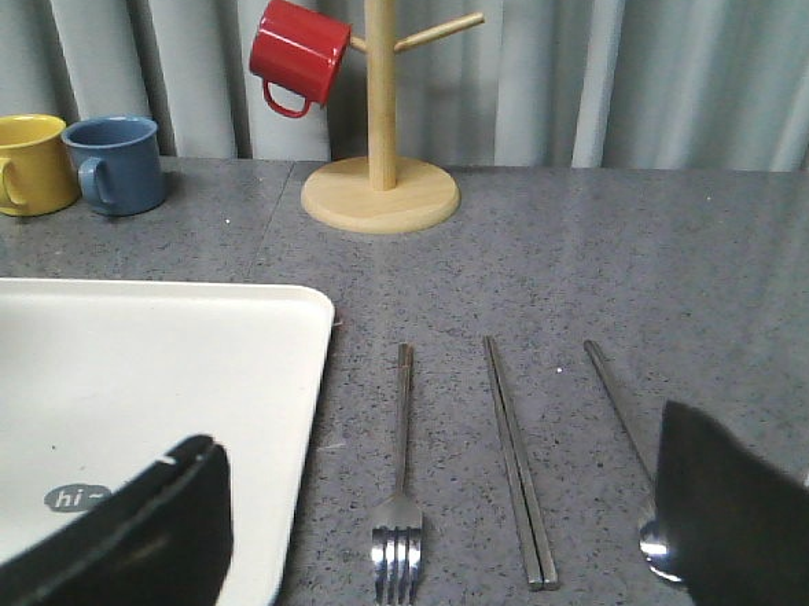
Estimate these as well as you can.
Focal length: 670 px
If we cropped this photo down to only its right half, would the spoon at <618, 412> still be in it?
Yes
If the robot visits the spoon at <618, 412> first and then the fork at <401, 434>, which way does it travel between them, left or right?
Left
